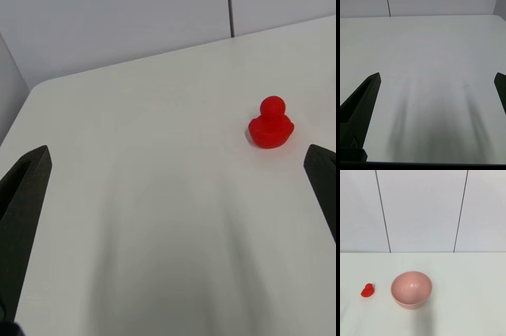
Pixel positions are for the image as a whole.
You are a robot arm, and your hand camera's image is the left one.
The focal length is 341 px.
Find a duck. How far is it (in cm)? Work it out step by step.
Location: (270, 123)
Endpoints: (259, 147), (285, 103)
Size in the image = √((285 - 259)² + (147 - 103)²) = 51 px
Physical size ≈ 4.9 cm
Distance from the camera = focal length × physical size / size in the image = 341 × 4.9 / 51 = 32.8 cm
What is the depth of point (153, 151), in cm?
39.3
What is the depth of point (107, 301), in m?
0.26
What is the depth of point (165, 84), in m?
0.51
